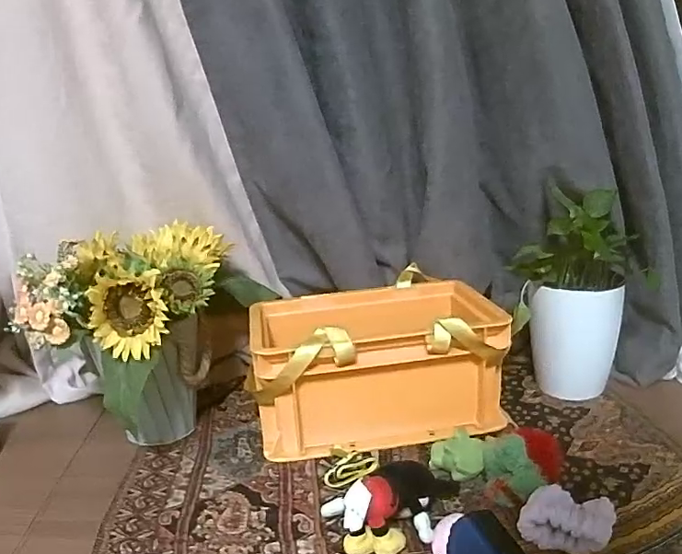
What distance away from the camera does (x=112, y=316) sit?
22.47 inches

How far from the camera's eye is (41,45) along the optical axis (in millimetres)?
677

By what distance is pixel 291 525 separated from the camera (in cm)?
51.2

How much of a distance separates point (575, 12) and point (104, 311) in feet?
2.419

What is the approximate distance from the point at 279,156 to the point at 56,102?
326 millimetres

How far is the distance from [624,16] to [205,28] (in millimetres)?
591

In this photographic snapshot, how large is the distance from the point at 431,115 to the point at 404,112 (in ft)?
0.207

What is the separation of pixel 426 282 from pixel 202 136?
0.378 meters

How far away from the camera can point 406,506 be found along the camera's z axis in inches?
18.32

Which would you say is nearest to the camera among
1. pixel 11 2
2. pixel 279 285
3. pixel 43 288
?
pixel 43 288

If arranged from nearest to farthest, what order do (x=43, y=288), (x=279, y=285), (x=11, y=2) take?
1. (x=43, y=288)
2. (x=11, y=2)
3. (x=279, y=285)

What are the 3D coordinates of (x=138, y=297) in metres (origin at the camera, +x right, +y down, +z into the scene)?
(-0.213, 0.020, 0.572)

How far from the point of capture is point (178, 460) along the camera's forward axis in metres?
0.637

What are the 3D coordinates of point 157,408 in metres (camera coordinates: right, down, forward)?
(-0.225, 0.162, 0.661)

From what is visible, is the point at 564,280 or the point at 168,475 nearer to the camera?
the point at 168,475

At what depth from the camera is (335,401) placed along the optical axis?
616 millimetres

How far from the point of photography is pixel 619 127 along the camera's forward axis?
2.281 ft

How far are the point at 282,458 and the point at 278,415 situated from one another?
5.3 cm

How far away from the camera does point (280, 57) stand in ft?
2.336

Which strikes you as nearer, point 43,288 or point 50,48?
point 43,288

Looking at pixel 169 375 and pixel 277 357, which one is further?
pixel 169 375

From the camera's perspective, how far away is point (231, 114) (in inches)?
31.57

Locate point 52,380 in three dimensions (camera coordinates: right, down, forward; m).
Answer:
(-0.463, 0.163, 0.817)
